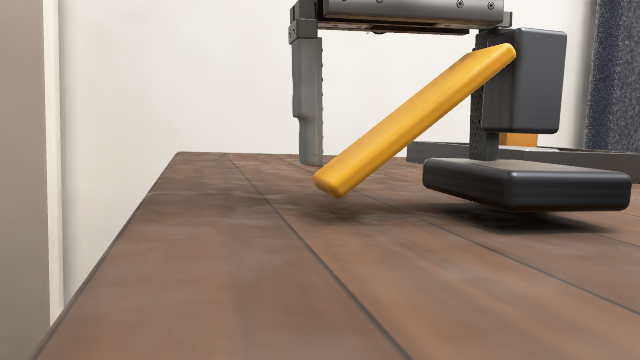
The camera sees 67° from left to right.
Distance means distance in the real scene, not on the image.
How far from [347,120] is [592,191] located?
3.438 feet

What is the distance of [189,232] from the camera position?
0.731ft

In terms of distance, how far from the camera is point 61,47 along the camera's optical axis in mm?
1099

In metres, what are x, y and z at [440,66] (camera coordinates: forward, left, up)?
(1.334, -0.335, 0.315)

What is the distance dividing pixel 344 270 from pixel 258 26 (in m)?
1.122

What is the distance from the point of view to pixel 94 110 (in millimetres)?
1131

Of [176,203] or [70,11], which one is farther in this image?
[70,11]

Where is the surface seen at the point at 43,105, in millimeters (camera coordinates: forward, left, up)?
(992, 571, 154)

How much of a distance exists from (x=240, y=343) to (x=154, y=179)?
1.139m

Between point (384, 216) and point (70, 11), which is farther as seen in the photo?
point (70, 11)

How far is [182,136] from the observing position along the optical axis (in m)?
1.187

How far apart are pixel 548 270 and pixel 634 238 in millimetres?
100

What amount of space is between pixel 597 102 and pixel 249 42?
982 mm

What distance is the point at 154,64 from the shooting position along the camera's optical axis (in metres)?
1.152

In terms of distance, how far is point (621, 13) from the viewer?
132.0 centimetres

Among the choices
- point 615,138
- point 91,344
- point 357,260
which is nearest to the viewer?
point 91,344

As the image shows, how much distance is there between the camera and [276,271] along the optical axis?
0.552 ft

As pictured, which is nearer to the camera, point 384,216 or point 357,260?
point 357,260

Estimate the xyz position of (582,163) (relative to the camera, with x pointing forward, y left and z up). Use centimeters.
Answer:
(53.8, -29.4, 1.8)

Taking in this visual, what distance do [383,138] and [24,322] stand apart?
1069 millimetres

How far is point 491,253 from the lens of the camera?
0.674ft

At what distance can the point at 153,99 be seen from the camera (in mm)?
1160

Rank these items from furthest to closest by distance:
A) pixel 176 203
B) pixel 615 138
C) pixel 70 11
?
pixel 615 138 > pixel 70 11 > pixel 176 203
